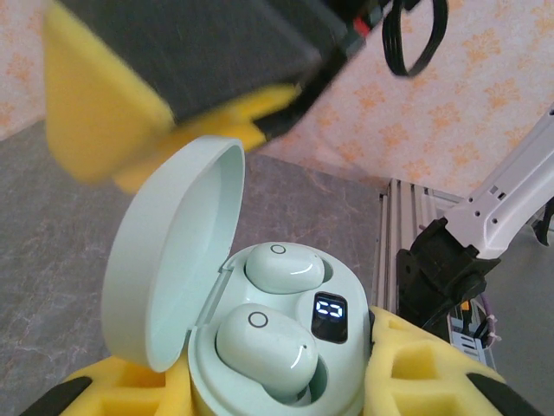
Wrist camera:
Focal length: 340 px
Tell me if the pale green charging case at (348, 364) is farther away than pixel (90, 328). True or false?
false

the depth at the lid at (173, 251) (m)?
0.076 meters

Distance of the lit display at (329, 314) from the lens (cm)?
8.0 centimeters

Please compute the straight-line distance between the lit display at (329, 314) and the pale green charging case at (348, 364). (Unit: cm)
1.3 centimeters

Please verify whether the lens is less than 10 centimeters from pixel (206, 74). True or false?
true

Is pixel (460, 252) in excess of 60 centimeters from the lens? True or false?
false

